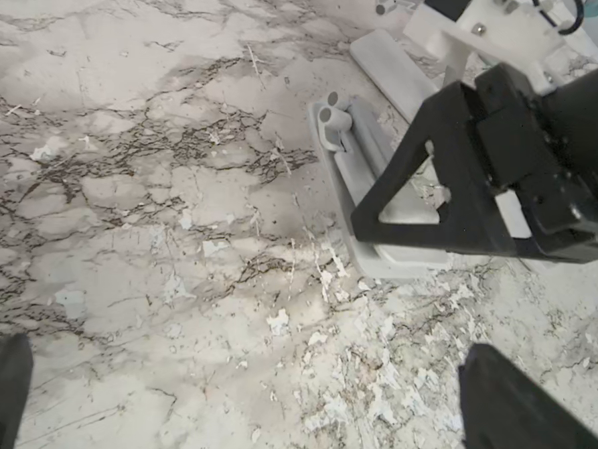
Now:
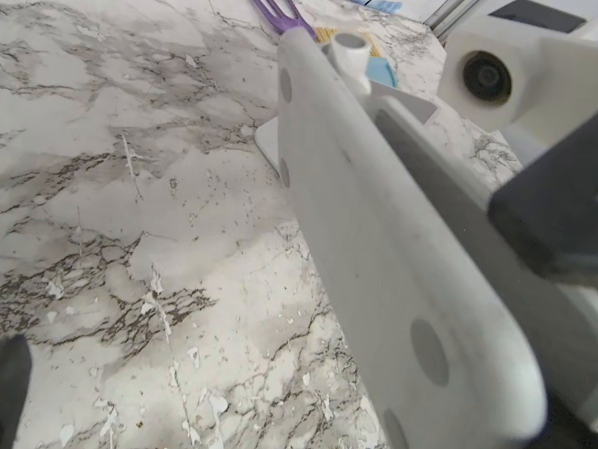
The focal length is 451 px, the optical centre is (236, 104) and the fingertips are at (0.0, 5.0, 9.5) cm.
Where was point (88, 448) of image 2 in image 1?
[243, 228]
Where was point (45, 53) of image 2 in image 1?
out of view
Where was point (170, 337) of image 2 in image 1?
[291, 176]
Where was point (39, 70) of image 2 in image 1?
[187, 1]
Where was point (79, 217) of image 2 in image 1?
[224, 97]
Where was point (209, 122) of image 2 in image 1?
[312, 39]
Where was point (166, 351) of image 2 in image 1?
[289, 184]
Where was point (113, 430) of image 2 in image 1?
[258, 222]
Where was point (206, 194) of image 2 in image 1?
[312, 89]
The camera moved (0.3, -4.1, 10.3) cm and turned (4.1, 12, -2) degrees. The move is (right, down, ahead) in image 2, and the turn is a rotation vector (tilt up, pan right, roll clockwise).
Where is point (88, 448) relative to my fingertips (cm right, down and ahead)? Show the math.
Same point in image 1: (243, 228)
Lens distortion: small
Corrected for the turn = (243, 228) rotated by (-4.1, -12, 2) degrees = (141, 265)
Shift in y = 265 - 448 = -183 px
Pixels from centre = 265 - 104 = 161 px
Depth = (focal length * move down - pixels from centre * move ahead) / shift = (451 * (-4.1) - 161 * 10.3) / (-183) = (-1849.1 - 1658.3) / (-183) = -3507.4 / (-183) = 19.2 cm
Right of the camera ≈ -6.4 cm
Down from the camera ≈ 13.7 cm
From the fingertips = (right, down, depth) - fingertips = (-6.4, 13.7, 19.2) - (0.0, 5.0, 9.5) = (-6.4, 8.7, 9.7) cm
Between the fingers? no
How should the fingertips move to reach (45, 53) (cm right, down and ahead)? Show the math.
Same point in image 1: out of view, so can't triangulate
Estimated depth ≈ 31.0 cm
Right of the camera ≈ -13.2 cm
Down from the camera ≈ -3.3 cm
From the fingertips = (right, down, depth) - fingertips = (-13.2, -3.3, 31.0) - (0.0, 5.0, 9.5) = (-13.2, -8.3, 21.5) cm
Between the fingers? no
